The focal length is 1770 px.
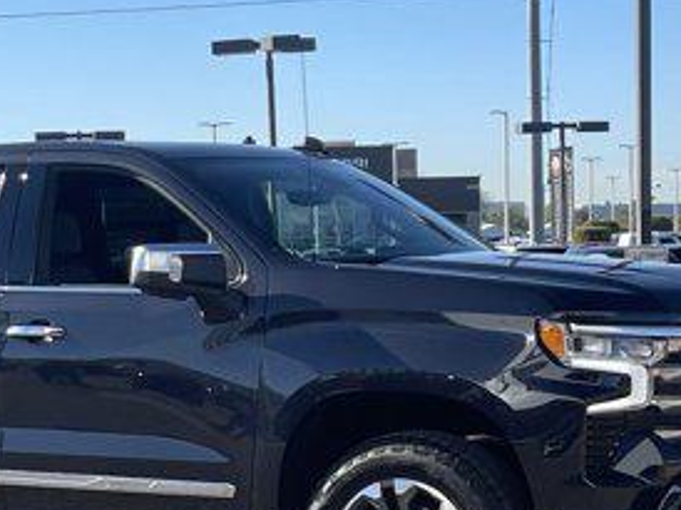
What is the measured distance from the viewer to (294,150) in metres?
7.98

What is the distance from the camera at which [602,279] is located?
645cm

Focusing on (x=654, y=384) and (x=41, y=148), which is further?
(x=41, y=148)

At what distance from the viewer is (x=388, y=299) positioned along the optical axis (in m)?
6.48

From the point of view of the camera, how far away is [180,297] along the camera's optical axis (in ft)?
22.3

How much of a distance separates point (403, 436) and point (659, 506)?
95cm

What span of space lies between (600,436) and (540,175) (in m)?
28.2

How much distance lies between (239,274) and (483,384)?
1074 millimetres

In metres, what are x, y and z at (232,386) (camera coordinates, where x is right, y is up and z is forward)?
(-0.41, -0.50, 6.64)

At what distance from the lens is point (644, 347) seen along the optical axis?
622cm

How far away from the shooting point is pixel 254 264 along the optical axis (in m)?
6.76

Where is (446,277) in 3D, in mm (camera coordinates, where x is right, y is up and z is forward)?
(380, -82, 6475)

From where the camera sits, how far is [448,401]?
21.3 ft

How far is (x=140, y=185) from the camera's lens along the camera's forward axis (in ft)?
23.6

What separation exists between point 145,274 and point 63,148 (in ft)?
3.30

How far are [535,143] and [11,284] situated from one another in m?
26.9

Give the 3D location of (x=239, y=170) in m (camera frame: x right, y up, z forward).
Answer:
(-0.42, 0.35, 7.33)

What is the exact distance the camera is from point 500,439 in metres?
6.46

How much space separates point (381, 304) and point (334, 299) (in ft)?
0.62

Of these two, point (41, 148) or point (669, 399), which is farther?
point (41, 148)
